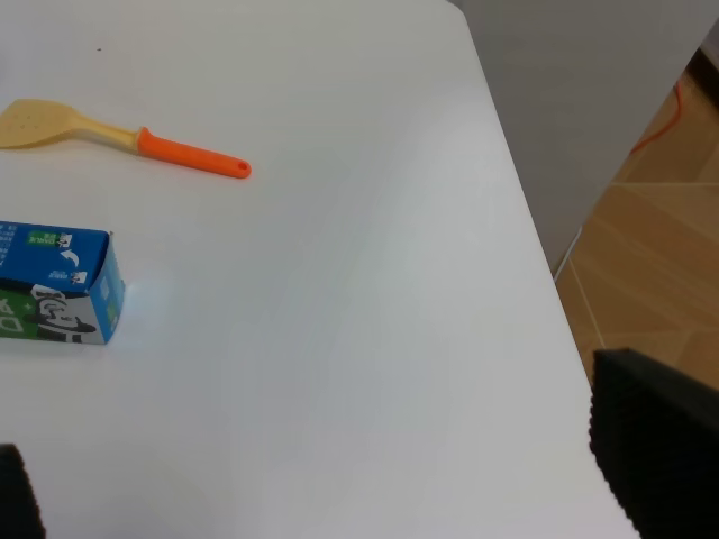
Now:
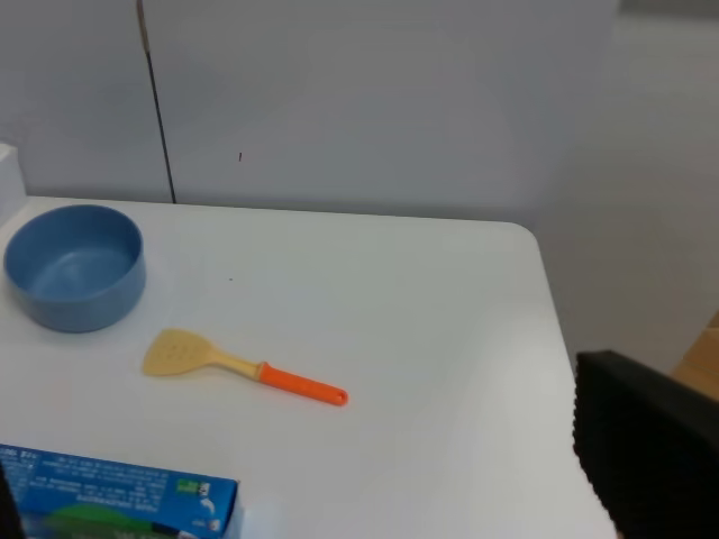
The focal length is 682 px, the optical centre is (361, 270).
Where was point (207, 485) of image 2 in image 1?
[68, 237]
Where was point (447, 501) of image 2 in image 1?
[369, 269]
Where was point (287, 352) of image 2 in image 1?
[172, 124]
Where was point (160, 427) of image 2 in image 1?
[13, 201]
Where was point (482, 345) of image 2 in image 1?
[404, 119]
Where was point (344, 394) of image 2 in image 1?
[245, 166]
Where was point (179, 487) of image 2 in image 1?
[31, 239]
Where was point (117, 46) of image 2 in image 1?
out of view
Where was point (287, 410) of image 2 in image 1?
[175, 183]
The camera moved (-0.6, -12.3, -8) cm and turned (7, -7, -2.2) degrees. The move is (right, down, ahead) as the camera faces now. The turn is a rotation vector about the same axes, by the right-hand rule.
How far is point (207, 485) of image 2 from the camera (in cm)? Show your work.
Same point in image 1: (68, 237)
Lens distortion: small
Without the rotation = (68, 237) rotated by (-7, 7, 2.2) degrees = (162, 311)
Shift in y = 311 - 485 = -174 px
Pixels from centre = 311 - 270 = 41 px
Depth = (focal length * move down - pixels from centre * move ahead) / shift = (682 * (-12.3) - 41 * (-8)) / (-174) = (-8388.6 - (-328)) / (-174) = -8060.6 / (-174) = 46.3 cm
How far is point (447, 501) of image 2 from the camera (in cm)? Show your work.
Same point in image 1: (369, 269)
Lens distortion: small
Without the rotation = (369, 269) rotated by (-7, 7, 2.2) degrees = (452, 355)
Shift in y = 355 - 501 = -146 px
Pixels from centre = 355 - 270 = 85 px
Depth = (focal length * move down - pixels from centre * move ahead) / shift = (682 * (-12.3) - 85 * (-8)) / (-146) = (-8388.6 - (-680)) / (-146) = -7708.6 / (-146) = 52.8 cm
